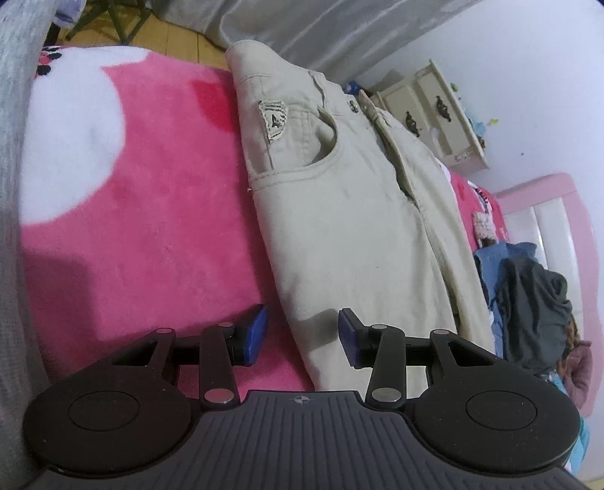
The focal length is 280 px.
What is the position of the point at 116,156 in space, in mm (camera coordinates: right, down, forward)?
(-84, -41, 102)

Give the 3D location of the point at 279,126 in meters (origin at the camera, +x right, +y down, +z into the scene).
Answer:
(-0.014, -0.068, 0.149)

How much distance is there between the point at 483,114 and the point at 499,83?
0.235m

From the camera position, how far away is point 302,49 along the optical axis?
3.211 feet

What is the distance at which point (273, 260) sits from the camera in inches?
5.46

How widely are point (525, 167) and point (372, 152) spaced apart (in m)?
1.505

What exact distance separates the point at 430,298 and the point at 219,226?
21.1 cm

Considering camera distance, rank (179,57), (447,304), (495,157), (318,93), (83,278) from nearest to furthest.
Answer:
(83,278) < (318,93) < (447,304) < (179,57) < (495,157)

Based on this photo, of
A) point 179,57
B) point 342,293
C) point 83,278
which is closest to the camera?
point 83,278

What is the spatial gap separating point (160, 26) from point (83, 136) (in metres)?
1.003

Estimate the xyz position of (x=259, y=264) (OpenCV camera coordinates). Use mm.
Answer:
(-23, 9, 146)

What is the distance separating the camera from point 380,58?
108.7cm

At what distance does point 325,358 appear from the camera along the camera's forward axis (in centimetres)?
14.7

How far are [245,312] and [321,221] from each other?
69 mm

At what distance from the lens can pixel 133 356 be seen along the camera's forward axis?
73 millimetres

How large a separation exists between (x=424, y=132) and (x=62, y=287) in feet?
4.618

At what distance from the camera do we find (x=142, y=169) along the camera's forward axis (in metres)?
0.111

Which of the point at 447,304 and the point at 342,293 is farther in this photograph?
the point at 447,304

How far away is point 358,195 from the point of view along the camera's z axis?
0.208m

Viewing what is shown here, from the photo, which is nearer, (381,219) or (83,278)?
(83,278)

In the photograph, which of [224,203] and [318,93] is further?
[318,93]

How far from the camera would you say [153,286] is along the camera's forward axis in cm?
10.5

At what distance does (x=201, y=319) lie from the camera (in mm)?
116
